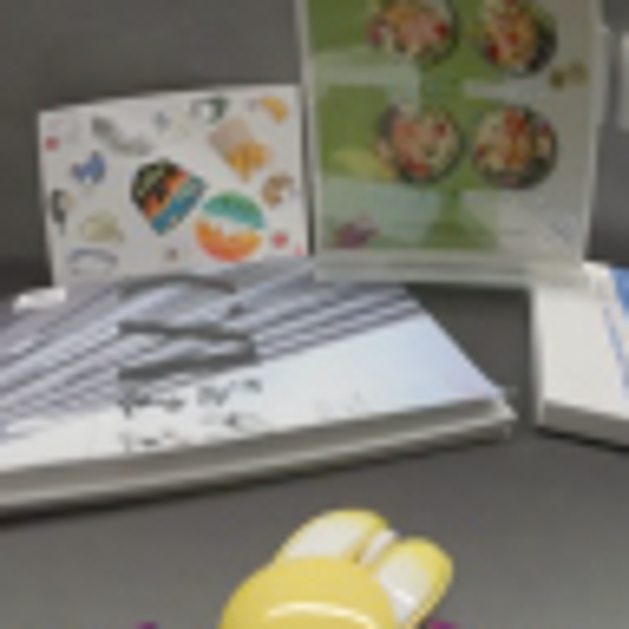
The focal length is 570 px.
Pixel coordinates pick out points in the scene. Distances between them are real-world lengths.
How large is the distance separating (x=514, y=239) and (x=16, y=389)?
1.181 feet

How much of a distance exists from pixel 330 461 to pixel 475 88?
0.273 meters

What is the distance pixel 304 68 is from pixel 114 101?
18.2 centimetres

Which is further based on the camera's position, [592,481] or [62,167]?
[62,167]

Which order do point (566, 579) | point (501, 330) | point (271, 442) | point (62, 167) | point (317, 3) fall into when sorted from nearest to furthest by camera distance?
point (566, 579), point (271, 442), point (317, 3), point (501, 330), point (62, 167)

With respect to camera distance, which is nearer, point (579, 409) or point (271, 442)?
point (271, 442)

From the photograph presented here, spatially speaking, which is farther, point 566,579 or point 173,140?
point 173,140

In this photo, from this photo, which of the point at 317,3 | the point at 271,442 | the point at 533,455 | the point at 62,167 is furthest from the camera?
the point at 62,167

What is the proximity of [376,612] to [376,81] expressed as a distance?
0.333 m

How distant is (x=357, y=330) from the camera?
36.6cm

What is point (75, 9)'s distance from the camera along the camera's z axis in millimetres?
413

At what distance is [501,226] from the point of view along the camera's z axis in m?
0.414

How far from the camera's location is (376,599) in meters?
0.161

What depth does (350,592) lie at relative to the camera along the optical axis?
0.519 feet

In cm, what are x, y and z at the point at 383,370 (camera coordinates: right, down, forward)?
(3.9, 3.0, 32.2)

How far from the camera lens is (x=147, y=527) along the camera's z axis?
231 millimetres

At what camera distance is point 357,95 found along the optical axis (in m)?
0.378

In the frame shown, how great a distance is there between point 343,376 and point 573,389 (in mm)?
130

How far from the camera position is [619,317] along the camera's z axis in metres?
0.375

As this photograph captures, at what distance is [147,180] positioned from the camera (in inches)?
17.32

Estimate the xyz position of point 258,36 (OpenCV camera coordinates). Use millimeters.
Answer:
(-41, -231, 429)

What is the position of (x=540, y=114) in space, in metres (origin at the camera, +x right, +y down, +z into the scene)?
(0.161, -0.148, 0.371)

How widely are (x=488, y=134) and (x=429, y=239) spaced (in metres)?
0.092
